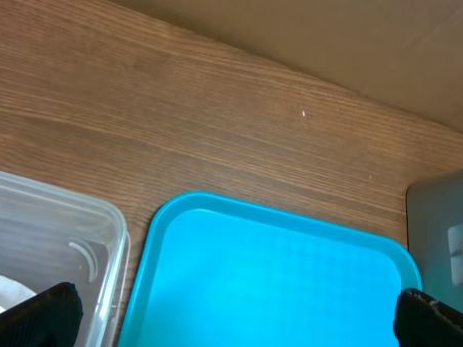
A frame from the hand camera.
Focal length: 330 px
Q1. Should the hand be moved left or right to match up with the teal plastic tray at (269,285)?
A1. right

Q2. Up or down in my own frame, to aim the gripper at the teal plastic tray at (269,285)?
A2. down

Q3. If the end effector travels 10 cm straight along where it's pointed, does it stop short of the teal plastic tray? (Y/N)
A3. Y

